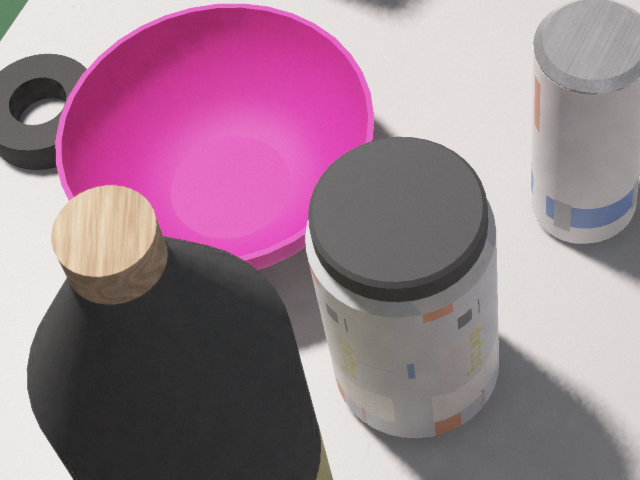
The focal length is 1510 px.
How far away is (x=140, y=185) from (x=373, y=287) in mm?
237

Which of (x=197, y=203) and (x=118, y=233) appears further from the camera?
(x=197, y=203)

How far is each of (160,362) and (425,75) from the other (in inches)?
16.42

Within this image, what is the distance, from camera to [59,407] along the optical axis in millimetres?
467

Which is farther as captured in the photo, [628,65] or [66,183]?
[66,183]

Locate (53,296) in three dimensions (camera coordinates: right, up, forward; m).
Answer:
(-0.138, -0.029, 0.780)

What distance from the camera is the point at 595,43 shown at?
0.659 meters

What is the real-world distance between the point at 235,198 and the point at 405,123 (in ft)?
0.331

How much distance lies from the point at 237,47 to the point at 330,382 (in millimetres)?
193

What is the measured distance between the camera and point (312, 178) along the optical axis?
793mm

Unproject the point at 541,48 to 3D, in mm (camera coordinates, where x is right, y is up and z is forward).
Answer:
(97, 84, 662)

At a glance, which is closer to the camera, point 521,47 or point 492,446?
point 492,446

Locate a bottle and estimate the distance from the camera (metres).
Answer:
(166, 357), 0.445 metres

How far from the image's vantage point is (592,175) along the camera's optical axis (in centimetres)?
70.4

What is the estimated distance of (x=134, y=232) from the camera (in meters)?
0.421

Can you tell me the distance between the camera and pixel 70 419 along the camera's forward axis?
46.5 cm

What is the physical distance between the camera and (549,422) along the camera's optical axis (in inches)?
28.08

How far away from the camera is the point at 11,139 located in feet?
2.665
